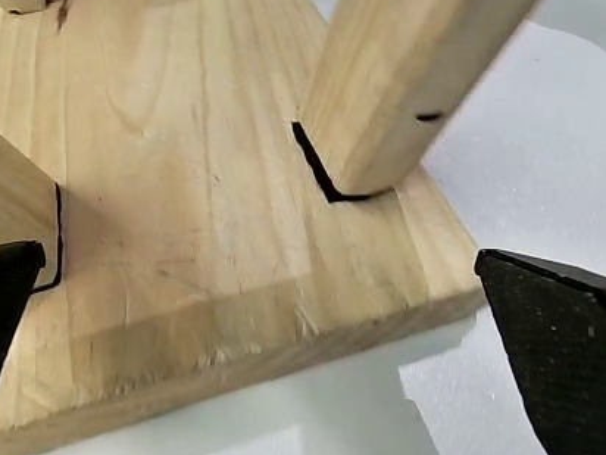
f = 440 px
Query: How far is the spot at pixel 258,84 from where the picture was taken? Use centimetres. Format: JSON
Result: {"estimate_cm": 16.2}
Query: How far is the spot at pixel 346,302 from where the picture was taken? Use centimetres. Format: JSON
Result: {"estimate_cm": 11.9}
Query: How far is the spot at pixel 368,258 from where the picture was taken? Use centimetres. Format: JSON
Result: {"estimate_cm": 12.6}
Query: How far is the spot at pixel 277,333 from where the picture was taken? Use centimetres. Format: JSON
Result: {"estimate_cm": 11.4}
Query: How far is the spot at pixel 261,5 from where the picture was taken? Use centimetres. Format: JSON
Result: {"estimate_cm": 18.8}
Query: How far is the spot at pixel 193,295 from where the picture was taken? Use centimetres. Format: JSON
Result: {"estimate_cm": 11.8}
